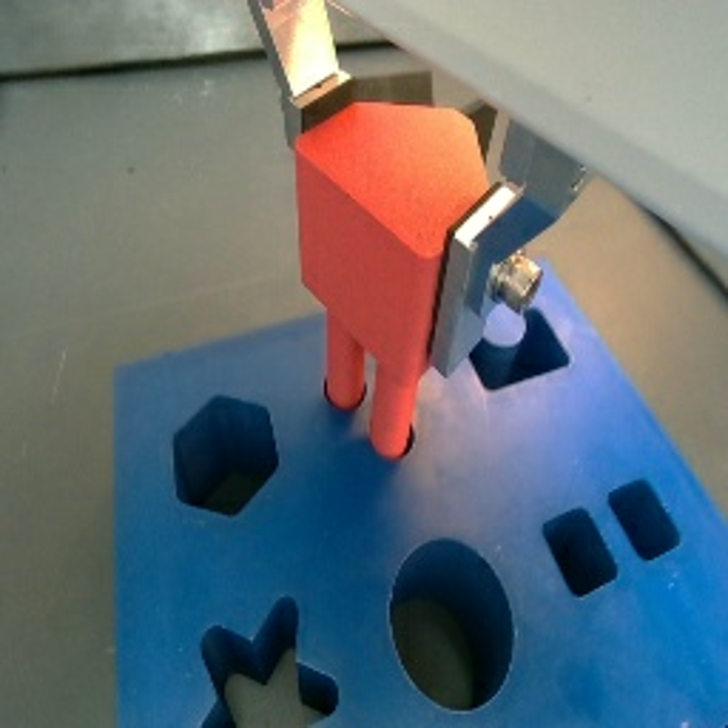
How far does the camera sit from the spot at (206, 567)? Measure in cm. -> 15.7 cm
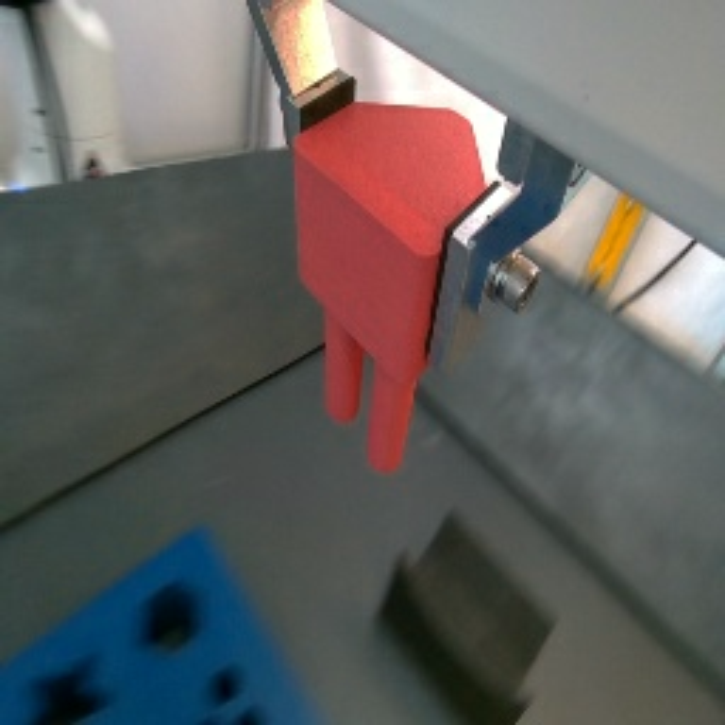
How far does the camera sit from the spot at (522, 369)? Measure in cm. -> 56.0 cm
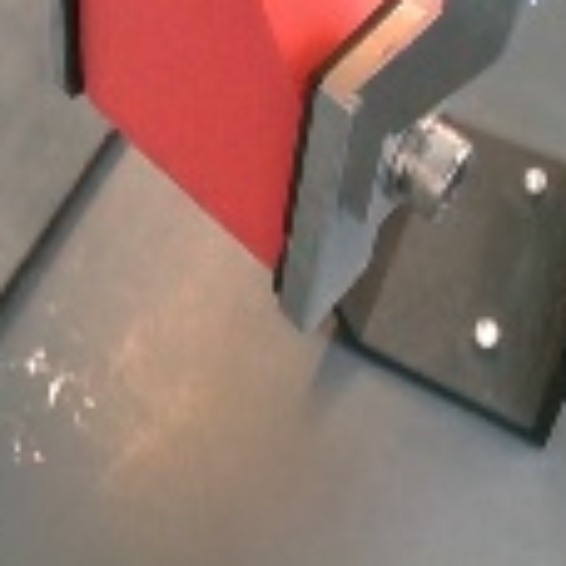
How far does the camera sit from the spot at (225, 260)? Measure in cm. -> 36.4 cm
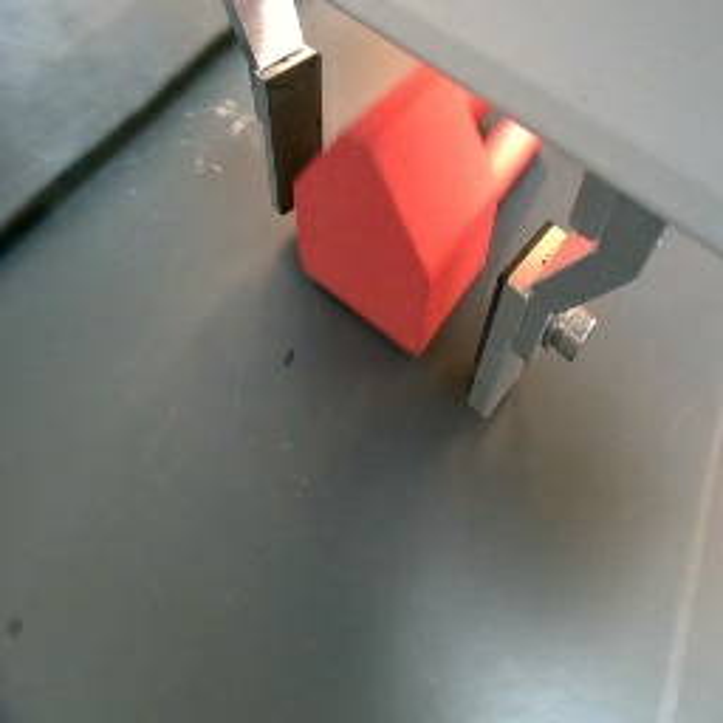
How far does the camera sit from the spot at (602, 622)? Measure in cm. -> 10.8 cm
